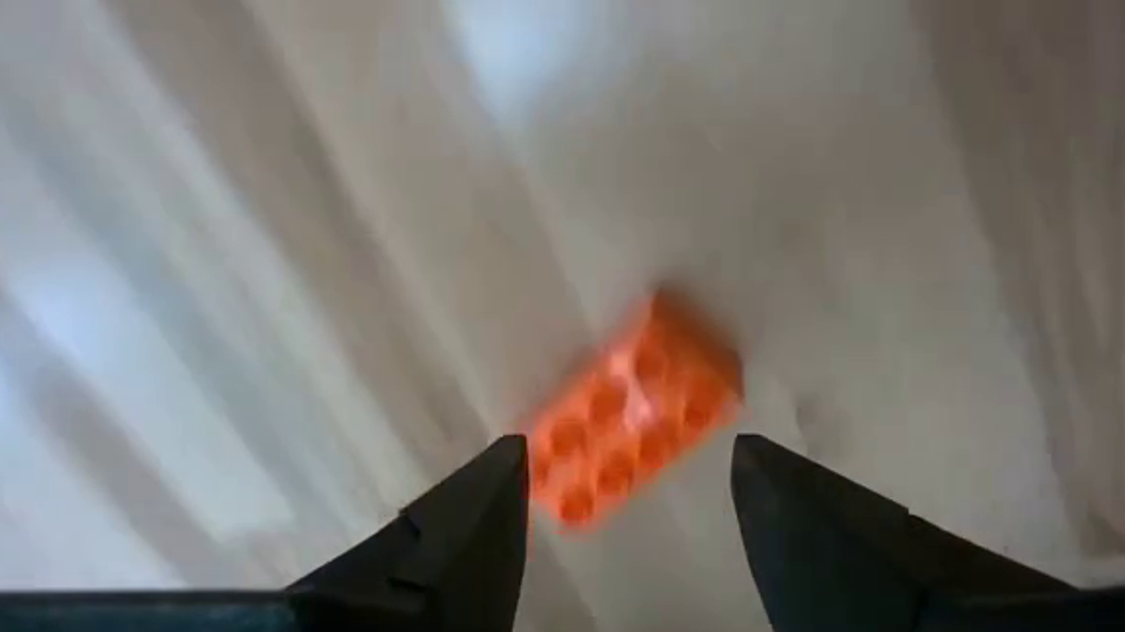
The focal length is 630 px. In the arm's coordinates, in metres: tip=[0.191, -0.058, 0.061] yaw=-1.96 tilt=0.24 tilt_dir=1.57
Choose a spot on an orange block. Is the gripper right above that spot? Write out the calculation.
Orange block: at (636, 408)
Where the gripper would land: (660, 341)
Offset right in the picture ≈ -0.004 m
Offset up in the picture ≈ -0.018 m
Picture right, in the arm's axes = (cos(yaw), sin(yaw)) = (cos(-1.96), sin(-1.96)) = (-0.379, -0.925)
Picture up, in the arm's axes = (-sin(yaw), cos(yaw)) = (0.925, -0.379)
Move = offset right × picture right + offset up × picture up = -0.004 × (-0.379, -0.925) + (-0.018) × (0.925, -0.379) = (-0.015, 0.011) m
Goal = tip + move = (0.191, -0.058) + (-0.015, 0.011) = (0.176, -0.047) m
Length of the move = √((-0.015)² + 0.011²) = 0.019 m
Lined up (within 0.02 m)? 0.019 < 0.02, so yes
